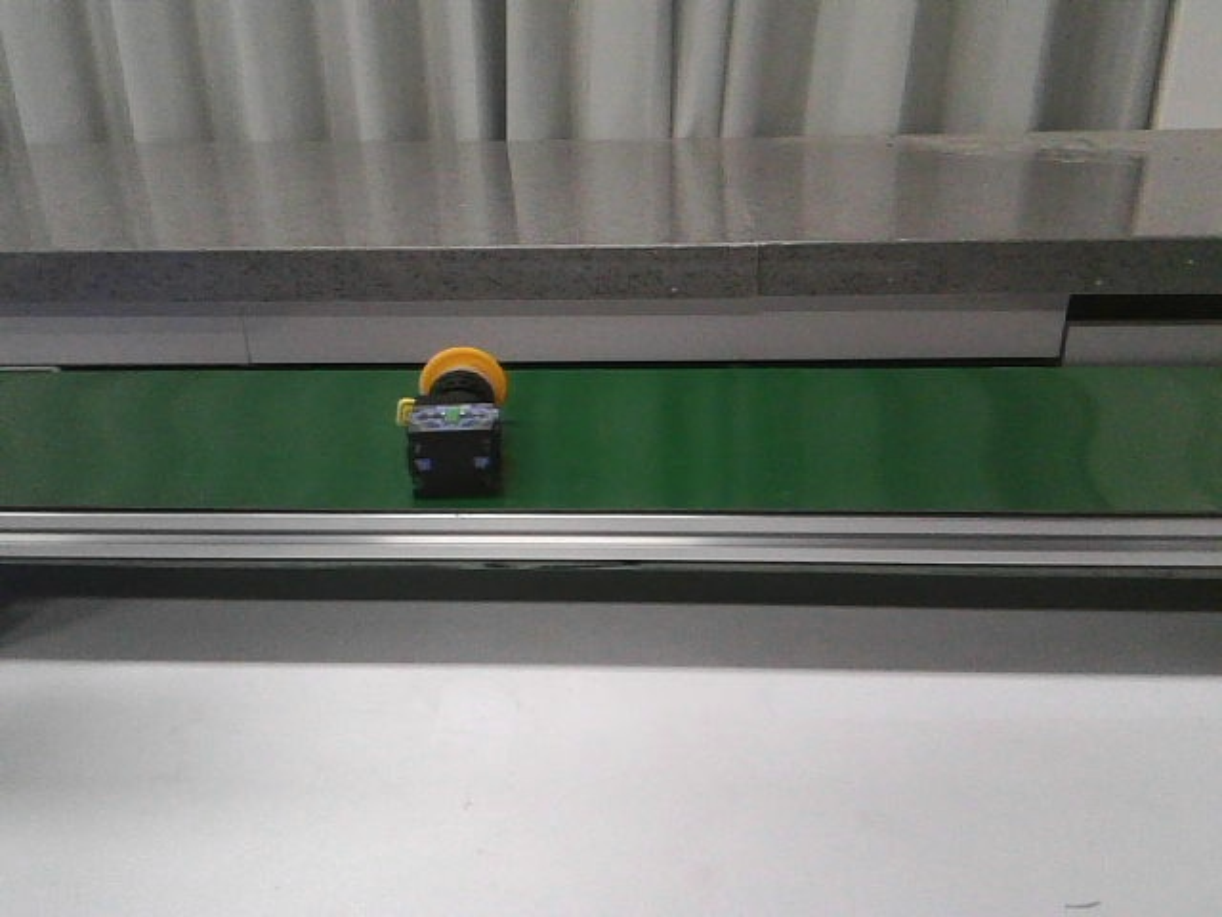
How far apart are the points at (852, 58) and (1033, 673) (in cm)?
104.0
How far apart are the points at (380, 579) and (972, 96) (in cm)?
111.7
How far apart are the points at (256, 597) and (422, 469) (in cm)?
12.3
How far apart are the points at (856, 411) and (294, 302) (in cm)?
43.5
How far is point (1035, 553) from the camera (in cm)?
35.5
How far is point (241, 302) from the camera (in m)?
0.69
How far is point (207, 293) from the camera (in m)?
0.67
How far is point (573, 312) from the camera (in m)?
0.69
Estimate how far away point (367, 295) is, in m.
0.67
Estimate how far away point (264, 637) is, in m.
0.40
